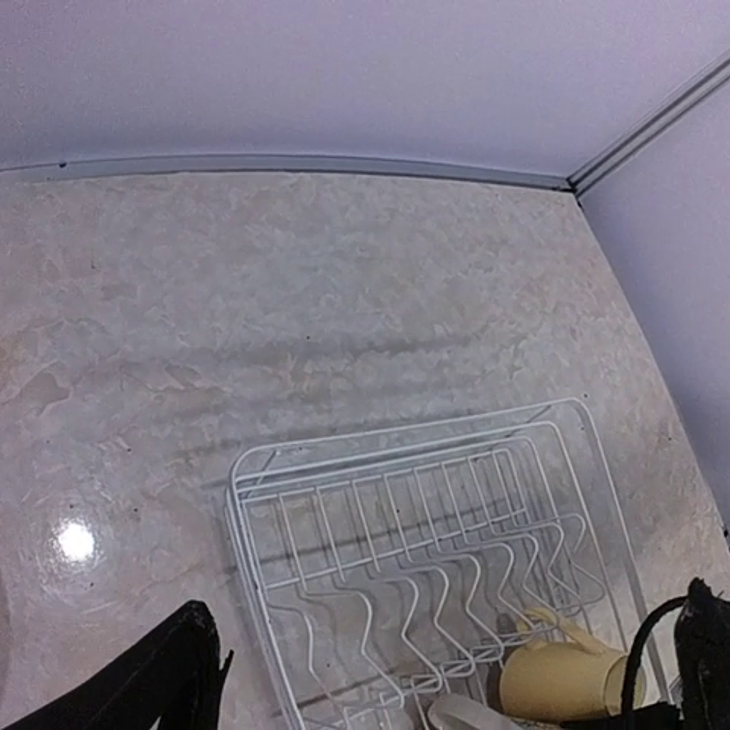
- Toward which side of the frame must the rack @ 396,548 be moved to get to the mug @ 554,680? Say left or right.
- right
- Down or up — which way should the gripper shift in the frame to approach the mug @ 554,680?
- down
